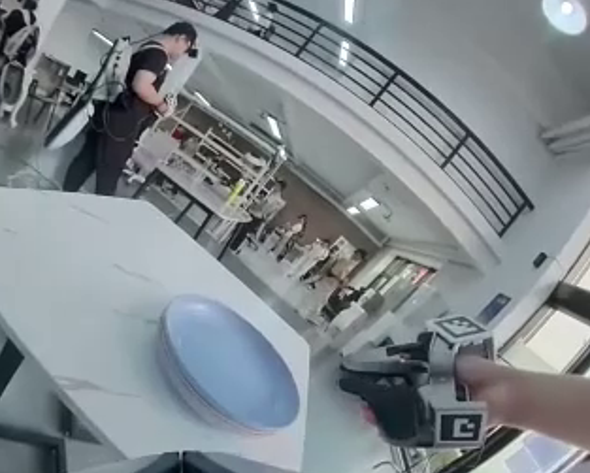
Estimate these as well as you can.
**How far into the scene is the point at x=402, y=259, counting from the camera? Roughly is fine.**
5.66 meters

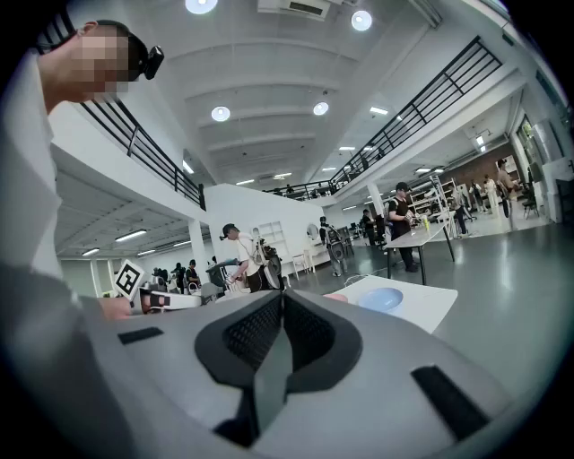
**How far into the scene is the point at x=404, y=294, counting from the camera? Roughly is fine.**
0.57 meters

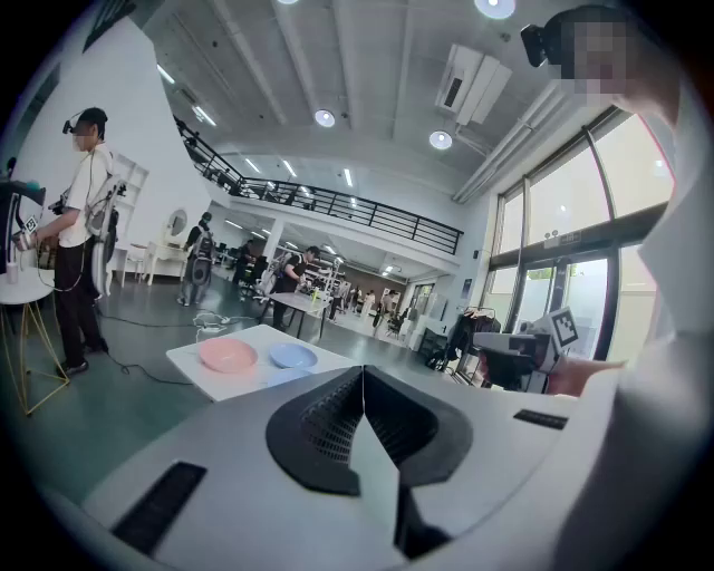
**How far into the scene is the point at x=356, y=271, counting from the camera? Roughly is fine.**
6.12 meters

